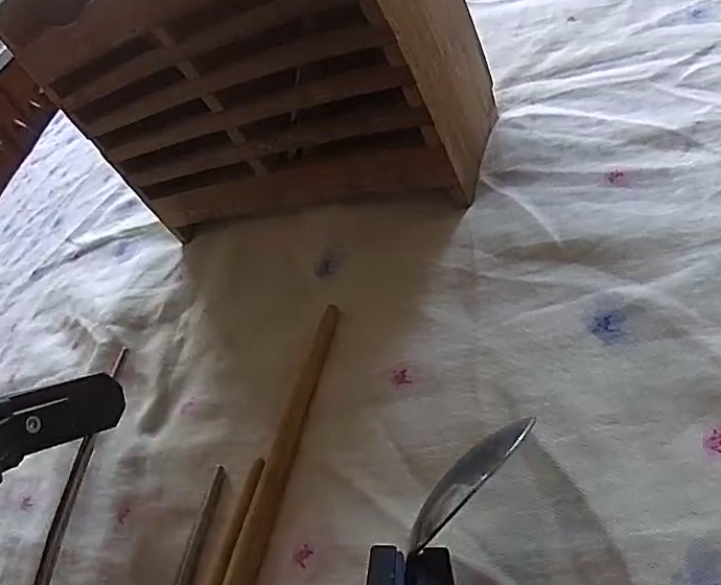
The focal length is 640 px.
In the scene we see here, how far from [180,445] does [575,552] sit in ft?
0.42

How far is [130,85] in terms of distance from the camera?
217 millimetres

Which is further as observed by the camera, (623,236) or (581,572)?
(623,236)

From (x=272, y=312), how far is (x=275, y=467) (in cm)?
6.4

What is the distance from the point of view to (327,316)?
20.5 cm

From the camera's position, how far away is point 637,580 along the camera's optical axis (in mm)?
115

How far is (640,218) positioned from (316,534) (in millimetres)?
129

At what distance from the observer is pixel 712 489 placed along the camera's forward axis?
12.0 centimetres

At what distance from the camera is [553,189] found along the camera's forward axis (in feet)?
0.67

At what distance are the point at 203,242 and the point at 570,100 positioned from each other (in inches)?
6.33

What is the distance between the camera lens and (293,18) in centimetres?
17.9

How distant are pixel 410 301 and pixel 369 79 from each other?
70 millimetres

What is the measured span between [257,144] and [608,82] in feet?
0.45

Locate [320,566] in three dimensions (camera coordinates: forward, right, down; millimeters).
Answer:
(150, -11, 68)

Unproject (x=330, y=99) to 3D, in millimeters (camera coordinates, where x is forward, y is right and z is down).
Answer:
(200, -10, -62)

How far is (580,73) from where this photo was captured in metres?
0.24

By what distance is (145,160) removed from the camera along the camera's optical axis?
0.826ft

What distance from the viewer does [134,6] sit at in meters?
0.19

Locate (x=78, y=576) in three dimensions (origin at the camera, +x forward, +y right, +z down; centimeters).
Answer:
(18.3, -9.5, 8.9)

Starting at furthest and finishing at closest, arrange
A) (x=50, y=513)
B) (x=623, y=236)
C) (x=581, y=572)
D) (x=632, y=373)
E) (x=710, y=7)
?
1. (x=710, y=7)
2. (x=50, y=513)
3. (x=623, y=236)
4. (x=632, y=373)
5. (x=581, y=572)

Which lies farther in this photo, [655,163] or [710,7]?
[710,7]

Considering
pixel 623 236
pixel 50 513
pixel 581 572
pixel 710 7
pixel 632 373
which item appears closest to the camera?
pixel 581 572

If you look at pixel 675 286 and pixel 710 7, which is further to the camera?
pixel 710 7
